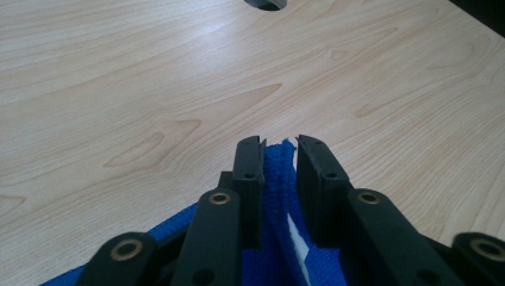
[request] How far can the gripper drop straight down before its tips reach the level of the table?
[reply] 4.6 centimetres
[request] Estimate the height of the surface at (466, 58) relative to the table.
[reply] 0.0 centimetres
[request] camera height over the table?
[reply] 14.3 centimetres
